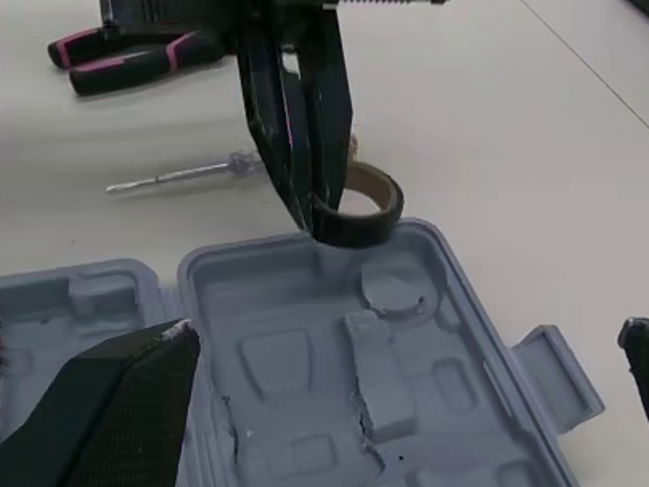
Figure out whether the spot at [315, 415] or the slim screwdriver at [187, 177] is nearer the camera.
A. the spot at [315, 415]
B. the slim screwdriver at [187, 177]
A
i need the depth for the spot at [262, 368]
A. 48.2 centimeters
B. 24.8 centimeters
B
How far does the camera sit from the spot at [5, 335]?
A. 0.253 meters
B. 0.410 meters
A
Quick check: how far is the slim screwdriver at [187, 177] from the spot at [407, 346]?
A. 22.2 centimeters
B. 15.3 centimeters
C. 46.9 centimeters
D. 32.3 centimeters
B
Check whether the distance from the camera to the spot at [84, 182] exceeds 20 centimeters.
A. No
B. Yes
B
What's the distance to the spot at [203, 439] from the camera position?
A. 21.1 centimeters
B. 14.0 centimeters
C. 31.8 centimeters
A
